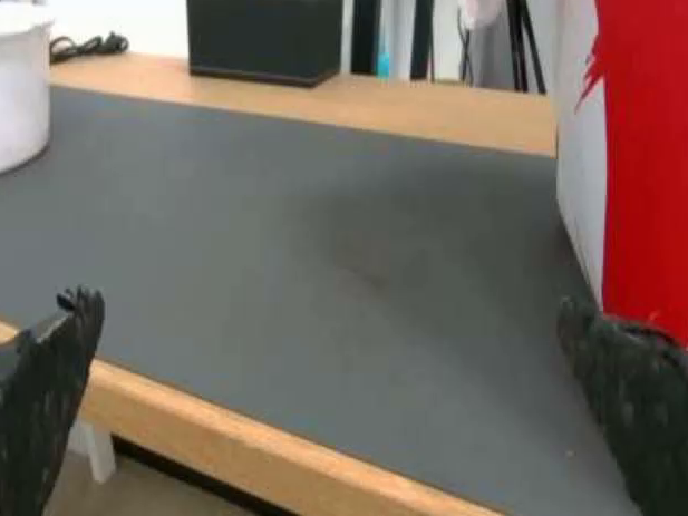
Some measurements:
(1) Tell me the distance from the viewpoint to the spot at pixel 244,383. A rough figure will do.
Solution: Estimated at 27 centimetres.
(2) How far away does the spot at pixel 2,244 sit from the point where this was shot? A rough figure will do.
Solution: I'd estimate 36 centimetres.
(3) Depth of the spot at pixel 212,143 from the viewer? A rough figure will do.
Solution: About 55 centimetres.
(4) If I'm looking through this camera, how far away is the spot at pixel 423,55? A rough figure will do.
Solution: Estimated at 153 centimetres.
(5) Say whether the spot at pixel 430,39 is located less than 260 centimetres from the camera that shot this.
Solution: yes
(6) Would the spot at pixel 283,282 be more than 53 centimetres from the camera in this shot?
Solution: no
